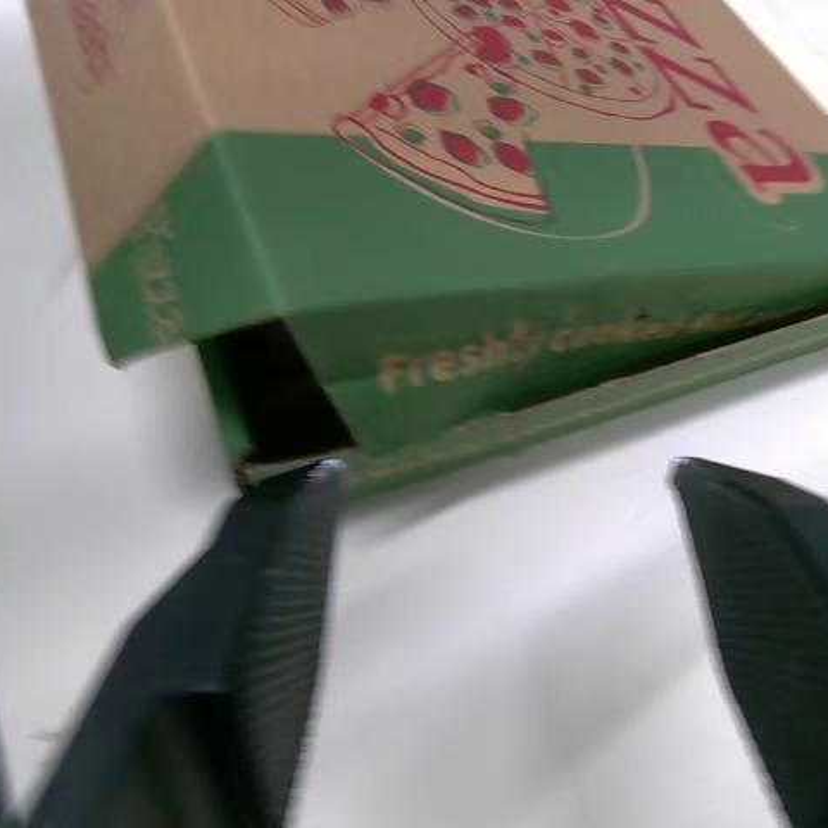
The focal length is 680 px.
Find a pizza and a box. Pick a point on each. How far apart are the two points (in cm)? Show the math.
Pizza: pixel (445, 125), depth ≈ 15.4 cm
Box: pixel (445, 233), depth ≈ 13.4 cm
Offset across the image ≈ 3.0 cm
Depth offset = 15.4 - 13.4 = 2.0 cm
Straight-line distance = √(offset across the image² + depth offset²) = √(3.0² + 2.0²) = 3.6 cm
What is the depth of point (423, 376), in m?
0.14
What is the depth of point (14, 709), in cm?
15.4
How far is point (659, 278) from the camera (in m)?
0.15
